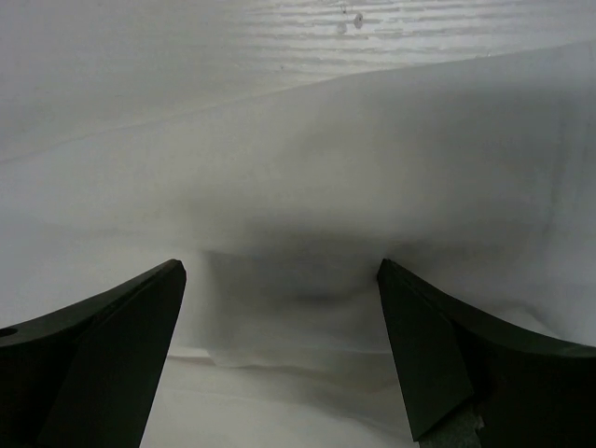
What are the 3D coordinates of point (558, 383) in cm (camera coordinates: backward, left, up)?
(-5.0, -3.6, -2.2)

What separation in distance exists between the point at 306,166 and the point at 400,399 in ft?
0.389

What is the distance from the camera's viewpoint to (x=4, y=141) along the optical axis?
0.194m

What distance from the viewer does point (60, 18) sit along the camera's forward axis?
0.160m

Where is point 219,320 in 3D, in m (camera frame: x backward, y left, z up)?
(-0.191, 0.041, -0.051)

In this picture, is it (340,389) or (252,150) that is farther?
(340,389)

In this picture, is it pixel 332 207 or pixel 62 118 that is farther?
pixel 62 118

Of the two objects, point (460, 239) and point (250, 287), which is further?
point (250, 287)

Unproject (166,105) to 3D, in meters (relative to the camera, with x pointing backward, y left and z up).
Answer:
(-0.158, 0.057, 0.052)

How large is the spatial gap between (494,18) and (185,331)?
0.643 feet

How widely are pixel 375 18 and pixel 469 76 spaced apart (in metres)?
0.037

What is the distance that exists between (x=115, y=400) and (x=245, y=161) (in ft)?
0.327

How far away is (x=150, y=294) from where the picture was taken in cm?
11.4

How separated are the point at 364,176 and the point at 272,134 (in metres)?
0.041

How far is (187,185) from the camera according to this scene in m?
0.169

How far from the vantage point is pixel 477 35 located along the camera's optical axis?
117 millimetres

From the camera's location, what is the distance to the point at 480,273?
0.142 m

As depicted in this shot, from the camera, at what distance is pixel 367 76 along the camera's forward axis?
13.1cm

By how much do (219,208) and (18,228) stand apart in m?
0.137

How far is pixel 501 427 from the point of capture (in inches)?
2.62

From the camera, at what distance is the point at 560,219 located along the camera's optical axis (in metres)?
0.127
